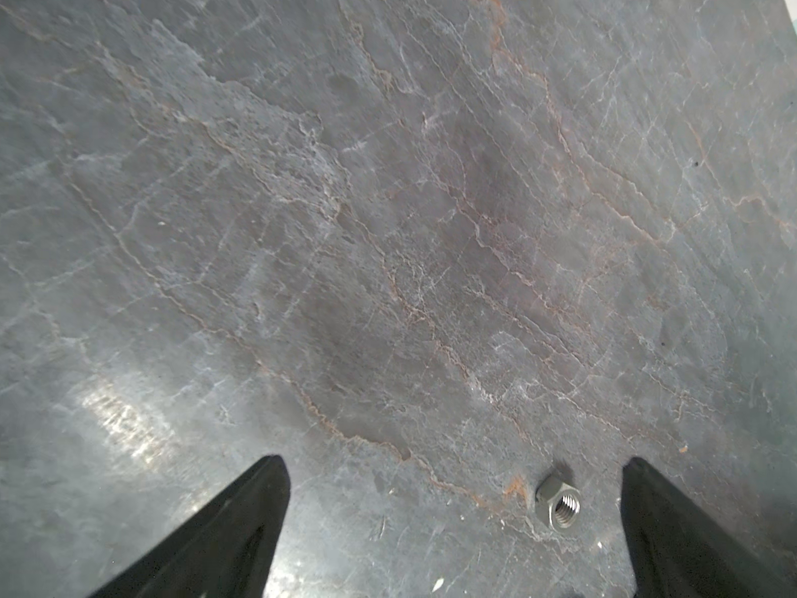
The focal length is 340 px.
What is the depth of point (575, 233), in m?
0.211
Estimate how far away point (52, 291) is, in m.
0.120
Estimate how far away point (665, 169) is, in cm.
24.3
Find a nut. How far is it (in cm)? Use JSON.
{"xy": [556, 495], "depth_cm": 18.6}
